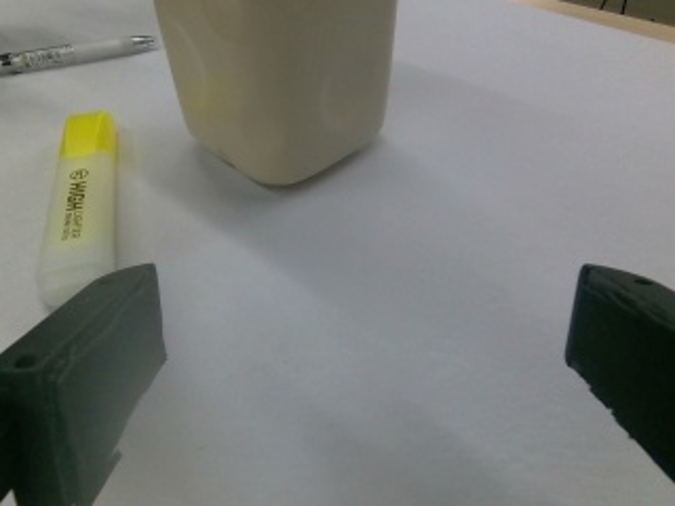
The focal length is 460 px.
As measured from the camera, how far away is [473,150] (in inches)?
9.04

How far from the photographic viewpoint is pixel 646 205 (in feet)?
0.663

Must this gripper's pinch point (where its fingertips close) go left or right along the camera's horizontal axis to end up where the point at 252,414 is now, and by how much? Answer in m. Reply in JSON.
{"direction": "left", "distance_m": 0.030}

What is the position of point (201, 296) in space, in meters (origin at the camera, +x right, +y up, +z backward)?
(-0.049, -0.016, -0.164)

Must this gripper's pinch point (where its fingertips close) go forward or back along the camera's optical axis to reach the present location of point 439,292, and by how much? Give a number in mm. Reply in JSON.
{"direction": "forward", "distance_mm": 55}

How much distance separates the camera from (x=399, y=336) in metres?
0.154

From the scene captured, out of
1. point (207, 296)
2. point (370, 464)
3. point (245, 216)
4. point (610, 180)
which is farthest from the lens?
point (610, 180)

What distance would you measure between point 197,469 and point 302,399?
0.114 ft

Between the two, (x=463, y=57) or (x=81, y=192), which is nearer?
(x=81, y=192)

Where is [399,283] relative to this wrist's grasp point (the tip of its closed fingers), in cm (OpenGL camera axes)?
(1.8, -0.3, -5.7)

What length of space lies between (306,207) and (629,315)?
140 millimetres

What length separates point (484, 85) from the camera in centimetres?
27.8

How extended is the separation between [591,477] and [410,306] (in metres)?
0.071

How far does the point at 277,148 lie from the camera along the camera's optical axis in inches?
7.20

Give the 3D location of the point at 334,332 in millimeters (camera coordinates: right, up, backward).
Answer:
(-1, -27, -155)

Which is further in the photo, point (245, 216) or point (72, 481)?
point (245, 216)

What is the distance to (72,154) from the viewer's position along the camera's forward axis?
0.656 feet

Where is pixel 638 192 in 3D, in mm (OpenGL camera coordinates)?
(134, 27, -208)

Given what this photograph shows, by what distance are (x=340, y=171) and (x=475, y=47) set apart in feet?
0.562

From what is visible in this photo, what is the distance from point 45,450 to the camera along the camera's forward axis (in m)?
0.060

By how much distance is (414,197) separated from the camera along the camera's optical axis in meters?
0.204

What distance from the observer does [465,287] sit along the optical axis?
16.8 centimetres

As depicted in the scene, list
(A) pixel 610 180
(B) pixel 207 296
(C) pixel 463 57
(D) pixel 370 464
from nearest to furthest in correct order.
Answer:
(D) pixel 370 464 → (B) pixel 207 296 → (A) pixel 610 180 → (C) pixel 463 57

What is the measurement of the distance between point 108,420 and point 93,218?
0.120m

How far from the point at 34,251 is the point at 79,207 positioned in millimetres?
27

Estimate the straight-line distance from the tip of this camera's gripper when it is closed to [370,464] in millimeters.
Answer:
51

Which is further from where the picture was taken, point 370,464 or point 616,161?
point 616,161
